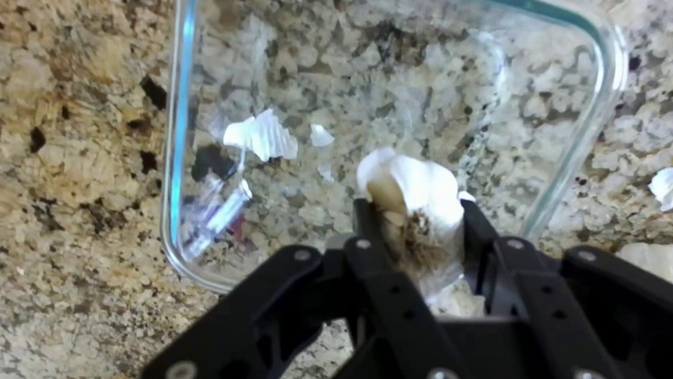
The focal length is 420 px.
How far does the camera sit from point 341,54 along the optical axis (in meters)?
0.212

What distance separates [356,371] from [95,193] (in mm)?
245

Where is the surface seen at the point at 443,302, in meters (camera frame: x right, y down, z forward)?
(0.072, 0.076, 0.278)

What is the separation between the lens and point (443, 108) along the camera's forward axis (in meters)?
0.219

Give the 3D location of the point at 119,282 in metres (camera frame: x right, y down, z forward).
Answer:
(-0.156, 0.067, 0.300)

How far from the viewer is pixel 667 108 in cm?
20.8

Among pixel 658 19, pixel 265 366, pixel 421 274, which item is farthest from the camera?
pixel 658 19

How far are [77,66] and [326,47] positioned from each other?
0.454ft

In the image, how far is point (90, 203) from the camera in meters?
0.271

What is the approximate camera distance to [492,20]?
19.8cm

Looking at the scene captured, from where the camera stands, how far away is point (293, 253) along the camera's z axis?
4.70 inches

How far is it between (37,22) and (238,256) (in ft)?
0.559

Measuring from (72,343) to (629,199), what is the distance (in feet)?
1.335

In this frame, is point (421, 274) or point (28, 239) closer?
point (421, 274)

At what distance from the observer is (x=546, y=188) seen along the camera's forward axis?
0.768 feet

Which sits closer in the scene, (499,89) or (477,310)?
(499,89)

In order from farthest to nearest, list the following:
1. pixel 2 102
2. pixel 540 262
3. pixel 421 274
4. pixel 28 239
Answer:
pixel 28 239 > pixel 2 102 > pixel 421 274 > pixel 540 262

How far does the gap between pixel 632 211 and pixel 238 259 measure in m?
0.240

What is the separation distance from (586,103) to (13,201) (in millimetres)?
350

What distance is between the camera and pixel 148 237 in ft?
0.913

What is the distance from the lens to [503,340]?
90mm

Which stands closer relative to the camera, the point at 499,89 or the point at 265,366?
the point at 265,366

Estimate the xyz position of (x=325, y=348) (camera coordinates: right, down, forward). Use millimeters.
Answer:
(-8, 118, 308)
